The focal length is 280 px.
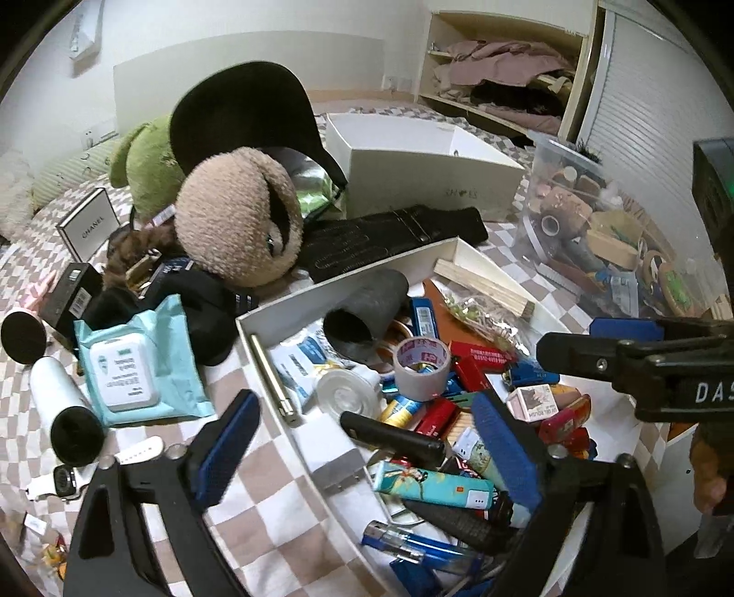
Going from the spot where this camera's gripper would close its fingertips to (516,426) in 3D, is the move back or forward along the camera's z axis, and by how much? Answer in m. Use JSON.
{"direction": "back", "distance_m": 0.048}

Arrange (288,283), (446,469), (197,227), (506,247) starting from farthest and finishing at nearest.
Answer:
(506,247) > (288,283) > (197,227) > (446,469)

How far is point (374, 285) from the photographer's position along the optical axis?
0.244m

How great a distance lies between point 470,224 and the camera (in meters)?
0.377

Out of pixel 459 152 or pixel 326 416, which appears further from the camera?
pixel 459 152

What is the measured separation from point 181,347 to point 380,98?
4.698 ft

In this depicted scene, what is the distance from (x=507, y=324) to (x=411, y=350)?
0.308 ft

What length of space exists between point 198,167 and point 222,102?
8.6cm

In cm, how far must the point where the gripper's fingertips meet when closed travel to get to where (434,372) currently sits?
7.8

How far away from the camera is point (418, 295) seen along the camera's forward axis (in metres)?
0.310

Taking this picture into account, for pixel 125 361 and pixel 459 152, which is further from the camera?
pixel 459 152

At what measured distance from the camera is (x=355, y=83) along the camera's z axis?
0.976 m

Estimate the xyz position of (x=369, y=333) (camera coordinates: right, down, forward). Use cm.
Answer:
(0.4, 1.6, 23.5)

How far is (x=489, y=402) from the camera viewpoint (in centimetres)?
10.0

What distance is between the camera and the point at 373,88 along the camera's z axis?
1032 mm

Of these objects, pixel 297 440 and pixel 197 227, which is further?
pixel 197 227

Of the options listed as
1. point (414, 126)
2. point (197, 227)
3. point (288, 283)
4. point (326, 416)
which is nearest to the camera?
point (326, 416)

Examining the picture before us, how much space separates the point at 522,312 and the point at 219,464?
0.894ft

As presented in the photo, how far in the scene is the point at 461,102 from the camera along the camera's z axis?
1.009 m

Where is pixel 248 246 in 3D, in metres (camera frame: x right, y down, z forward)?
(-0.110, -0.065, 0.245)

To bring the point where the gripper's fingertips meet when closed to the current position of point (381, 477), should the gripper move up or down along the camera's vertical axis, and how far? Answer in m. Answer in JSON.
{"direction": "down", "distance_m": 0.062}

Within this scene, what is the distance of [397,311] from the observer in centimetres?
25.3

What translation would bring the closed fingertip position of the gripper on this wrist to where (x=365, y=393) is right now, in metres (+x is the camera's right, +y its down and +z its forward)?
(0.001, 0.020, 0.062)

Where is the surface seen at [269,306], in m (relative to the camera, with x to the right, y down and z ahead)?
(-0.082, -0.007, 0.232)

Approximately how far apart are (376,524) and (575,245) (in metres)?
0.411

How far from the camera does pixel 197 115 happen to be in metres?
0.207

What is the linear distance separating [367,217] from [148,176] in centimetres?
31.8
